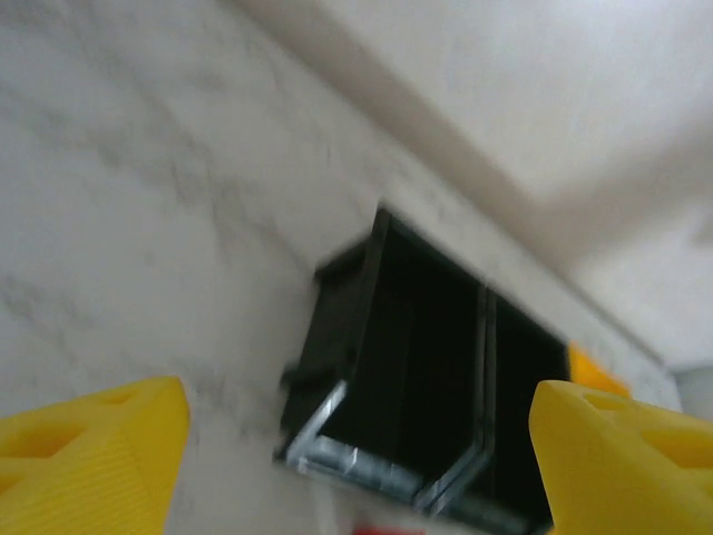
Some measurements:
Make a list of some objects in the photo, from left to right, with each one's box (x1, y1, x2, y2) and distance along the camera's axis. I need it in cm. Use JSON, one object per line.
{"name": "black plastic storage bin", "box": [276, 208, 569, 535], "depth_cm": 35.6}
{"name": "orange object", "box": [568, 343, 631, 397], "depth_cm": 43.3}

